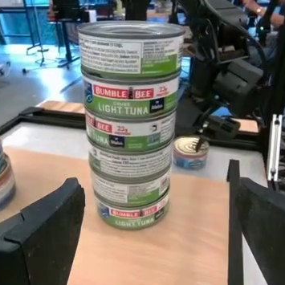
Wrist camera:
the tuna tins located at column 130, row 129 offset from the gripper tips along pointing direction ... 4.2in
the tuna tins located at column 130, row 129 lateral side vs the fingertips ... left
